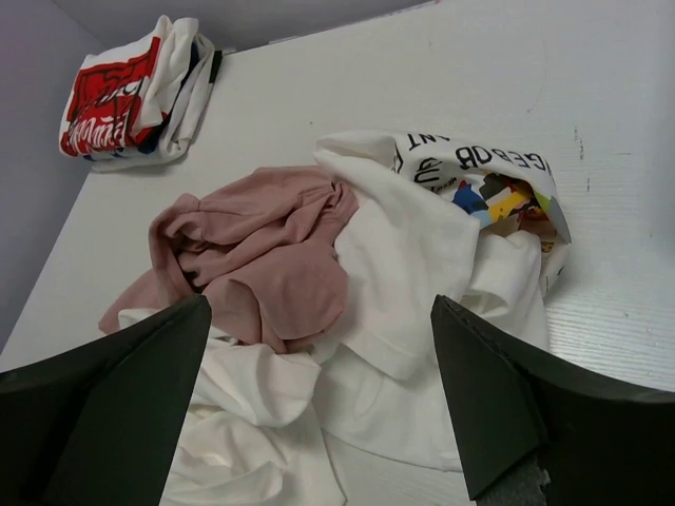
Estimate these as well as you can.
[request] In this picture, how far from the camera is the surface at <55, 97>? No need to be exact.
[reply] 77 cm.
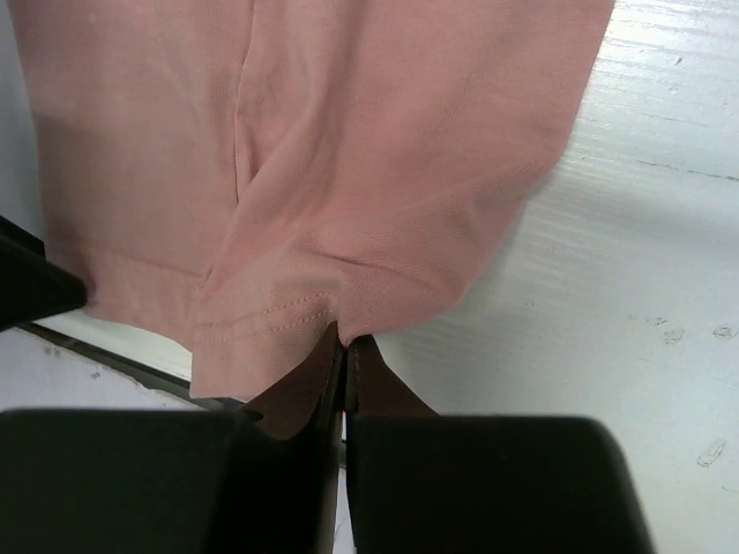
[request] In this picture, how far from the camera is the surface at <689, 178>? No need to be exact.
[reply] 14 cm.
